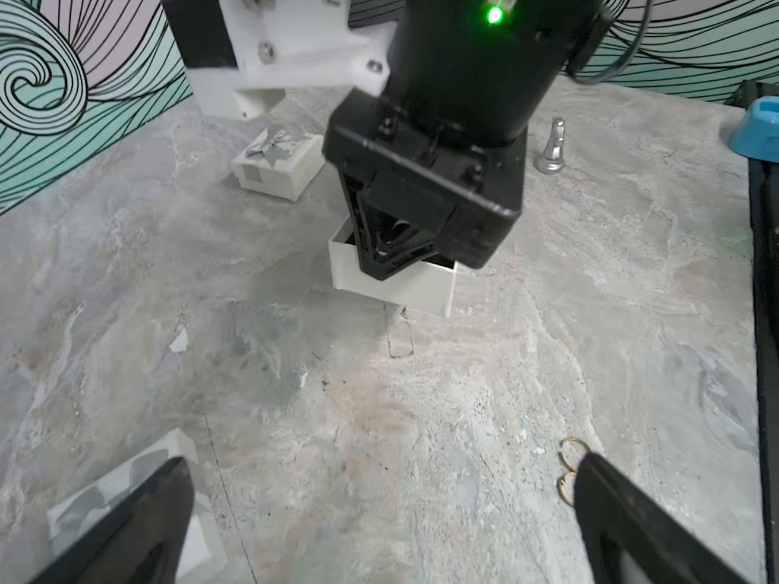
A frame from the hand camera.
the small white cardboard box located at x=419, y=287 ahead of fingertips along the gripper's pointing direction: 5 inches.
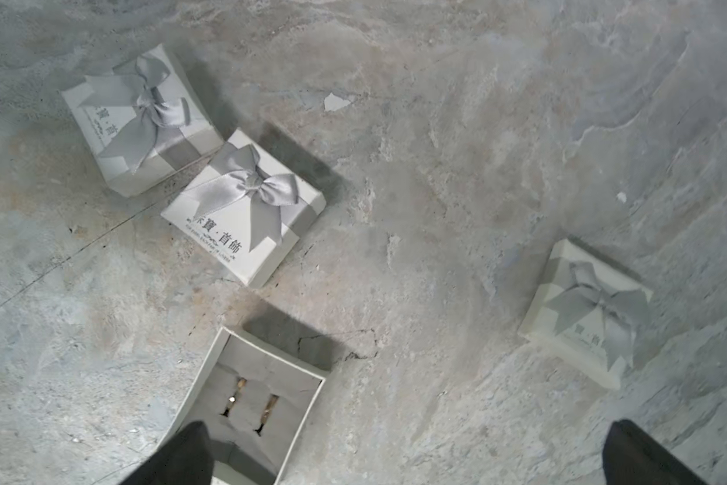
the small white cardboard box located at x=101, y=121 ahead of fingertips along the gripper's pointing direction: 8 inches.
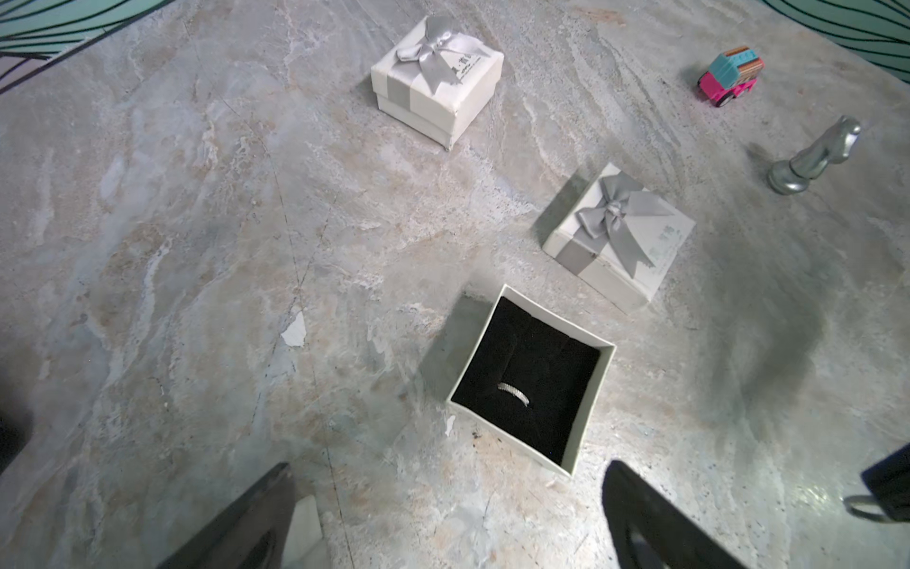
the small box located at x=659, y=232 ahead of fingertips along the gripper's pointing direction: 6 inches.
